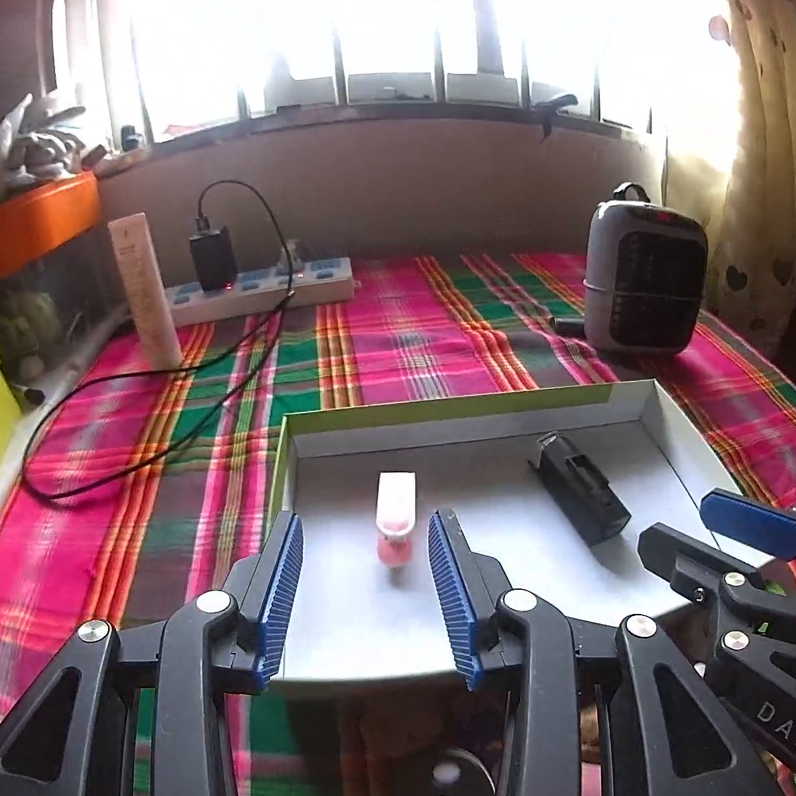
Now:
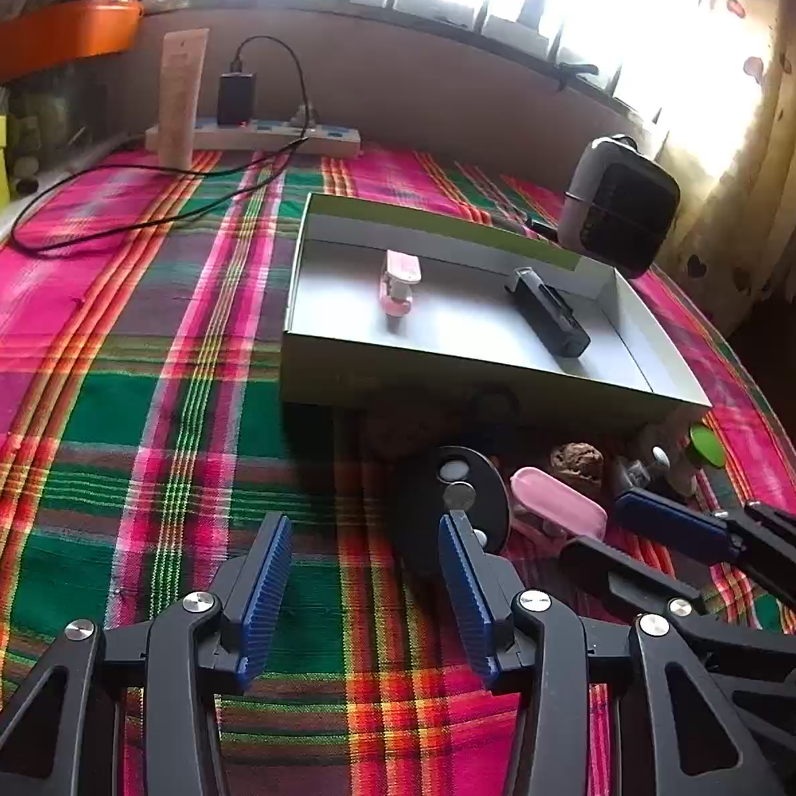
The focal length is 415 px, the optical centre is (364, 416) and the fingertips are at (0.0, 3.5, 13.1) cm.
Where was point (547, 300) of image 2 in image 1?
[576, 480]
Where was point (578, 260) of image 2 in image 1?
[611, 389]
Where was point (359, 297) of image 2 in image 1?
[357, 541]
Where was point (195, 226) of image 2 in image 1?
[188, 458]
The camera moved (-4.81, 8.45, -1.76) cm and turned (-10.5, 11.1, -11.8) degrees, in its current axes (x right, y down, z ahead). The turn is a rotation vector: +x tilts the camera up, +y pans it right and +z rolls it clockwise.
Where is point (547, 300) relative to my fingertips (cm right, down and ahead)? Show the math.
Match in image 1: (576, 480)
Lens distortion: too large to triangulate
Depth ≈ 23.1 cm
Right of the camera ≈ 11.2 cm
Down from the camera ≈ -7.1 cm
Offset = (right, down, depth) − fingertips = (11.2, -7.1, 23.1) − (0.0, 3.5, 13.1) = (11.2, -10.6, 10.0) cm
Between the fingers? no
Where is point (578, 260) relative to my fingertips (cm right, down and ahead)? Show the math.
Match in image 1: (611, 389)
Lens distortion: too large to triangulate
Depth ≈ 26.9 cm
Right of the camera ≈ 16.2 cm
Down from the camera ≈ -11.8 cm
Offset = (right, down, depth) − fingertips = (16.2, -11.8, 26.9) − (0.0, 3.5, 13.1) = (16.2, -15.3, 13.8) cm
Between the fingers? no
